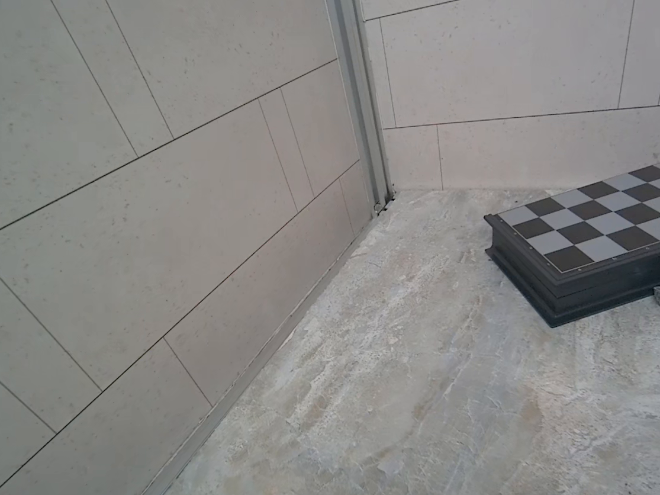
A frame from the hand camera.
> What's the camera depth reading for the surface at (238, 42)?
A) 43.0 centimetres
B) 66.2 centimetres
A
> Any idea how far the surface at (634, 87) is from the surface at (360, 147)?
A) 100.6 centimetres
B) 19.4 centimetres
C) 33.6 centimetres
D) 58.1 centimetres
C
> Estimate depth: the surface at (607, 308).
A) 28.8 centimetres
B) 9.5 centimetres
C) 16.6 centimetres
A
